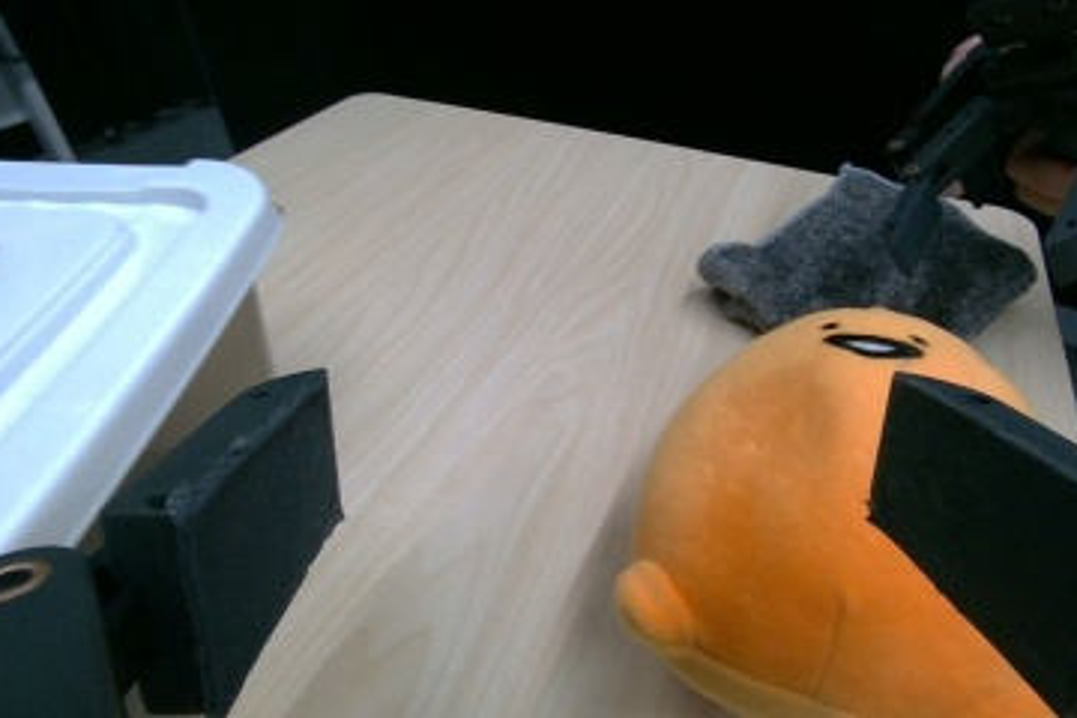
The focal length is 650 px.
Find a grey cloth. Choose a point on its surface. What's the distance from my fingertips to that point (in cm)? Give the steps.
Where the fingertips would meet: at (602, 402), depth ≈ 11.4 cm
Grey cloth: at (818, 267), depth ≈ 36.9 cm
Forward = object depth − fingertip depth = 36.9 − 11.4 = 25.5 cm
Right of the fingertips ≈ 14.4 cm
Down from the fingertips ≈ -6.0 cm
Straight-line distance = √(forward² + right² + down²) = √(25.5² + 14.4² + (-6.0)²) = 29.9 cm
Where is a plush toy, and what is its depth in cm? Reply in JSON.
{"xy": [773, 596], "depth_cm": 16.2}
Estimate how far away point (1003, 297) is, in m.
0.357
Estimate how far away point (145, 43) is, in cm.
219.9
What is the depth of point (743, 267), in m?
0.356
